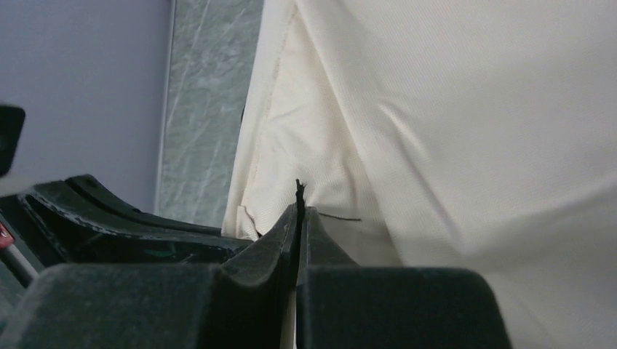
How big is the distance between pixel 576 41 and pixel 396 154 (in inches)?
3.65

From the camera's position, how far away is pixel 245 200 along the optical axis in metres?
0.185

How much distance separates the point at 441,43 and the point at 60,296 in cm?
17.7

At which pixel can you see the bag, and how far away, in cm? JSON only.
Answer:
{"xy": [451, 109], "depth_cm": 15.8}

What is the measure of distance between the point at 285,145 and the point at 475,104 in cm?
10.1

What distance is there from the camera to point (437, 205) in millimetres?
157

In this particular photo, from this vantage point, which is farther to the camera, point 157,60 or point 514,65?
point 157,60

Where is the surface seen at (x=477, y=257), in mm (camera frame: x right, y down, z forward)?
(78, 40, 150)

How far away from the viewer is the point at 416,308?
0.101 feet

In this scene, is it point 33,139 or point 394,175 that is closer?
point 394,175

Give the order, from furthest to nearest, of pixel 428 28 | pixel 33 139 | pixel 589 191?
pixel 33 139
pixel 428 28
pixel 589 191

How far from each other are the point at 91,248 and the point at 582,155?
24.0 centimetres

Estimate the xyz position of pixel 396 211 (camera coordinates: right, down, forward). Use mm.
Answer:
(43, 20, 164)

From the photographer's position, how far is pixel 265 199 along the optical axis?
0.589ft

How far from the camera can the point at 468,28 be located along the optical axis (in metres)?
0.157

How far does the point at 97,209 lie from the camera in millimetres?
171

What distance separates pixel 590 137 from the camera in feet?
0.443

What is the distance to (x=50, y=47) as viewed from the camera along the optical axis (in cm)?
42.3
